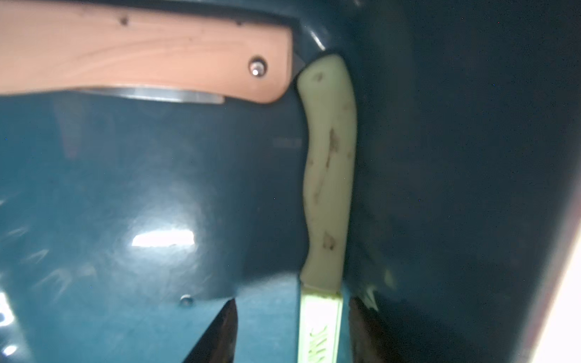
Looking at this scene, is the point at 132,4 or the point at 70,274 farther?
the point at 70,274

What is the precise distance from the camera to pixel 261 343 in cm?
11.8

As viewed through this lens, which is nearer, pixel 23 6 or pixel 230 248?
pixel 23 6

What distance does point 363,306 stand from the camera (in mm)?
85

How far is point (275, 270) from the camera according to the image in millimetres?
106

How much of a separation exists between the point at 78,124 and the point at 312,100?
78 mm

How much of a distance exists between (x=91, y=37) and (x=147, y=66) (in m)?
0.015

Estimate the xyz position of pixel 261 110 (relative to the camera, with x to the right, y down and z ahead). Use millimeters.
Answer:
(-10, -24, 86)

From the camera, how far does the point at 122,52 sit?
7.0 centimetres

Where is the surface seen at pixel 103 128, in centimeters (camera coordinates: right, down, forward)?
(-6.3, -1.7, 8.2)

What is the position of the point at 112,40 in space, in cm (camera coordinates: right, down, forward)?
(-5.1, -3.8, 6.9)

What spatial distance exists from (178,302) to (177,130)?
0.228 feet

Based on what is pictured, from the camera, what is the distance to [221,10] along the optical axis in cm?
7.4

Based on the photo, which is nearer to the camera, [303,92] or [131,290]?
[303,92]

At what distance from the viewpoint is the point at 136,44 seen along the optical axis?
0.231 ft

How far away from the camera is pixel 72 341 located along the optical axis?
0.105m

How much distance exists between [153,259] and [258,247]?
0.042 meters

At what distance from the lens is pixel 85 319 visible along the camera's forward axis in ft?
0.338

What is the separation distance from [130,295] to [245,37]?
4.13 inches

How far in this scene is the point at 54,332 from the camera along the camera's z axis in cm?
10.3

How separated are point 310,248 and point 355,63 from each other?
6.8cm
